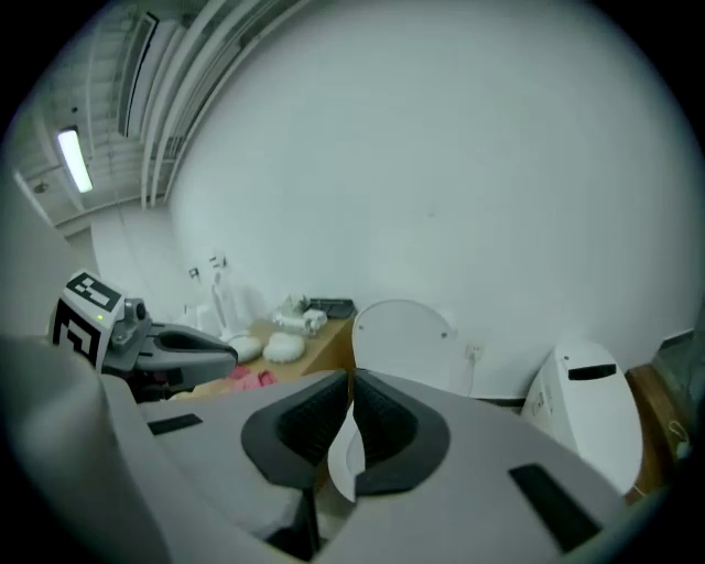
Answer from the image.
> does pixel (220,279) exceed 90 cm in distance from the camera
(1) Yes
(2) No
(1) Yes
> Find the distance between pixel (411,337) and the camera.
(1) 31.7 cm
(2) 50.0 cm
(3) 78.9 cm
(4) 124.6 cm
(2) 50.0 cm
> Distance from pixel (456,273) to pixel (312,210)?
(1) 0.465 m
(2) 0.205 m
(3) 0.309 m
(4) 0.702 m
(4) 0.702 m
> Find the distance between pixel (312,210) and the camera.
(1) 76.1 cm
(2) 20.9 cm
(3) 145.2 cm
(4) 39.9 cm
(1) 76.1 cm
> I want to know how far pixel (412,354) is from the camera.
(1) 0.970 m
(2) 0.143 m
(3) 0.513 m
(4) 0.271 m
(3) 0.513 m
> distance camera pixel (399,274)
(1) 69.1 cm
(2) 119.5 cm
(1) 69.1 cm
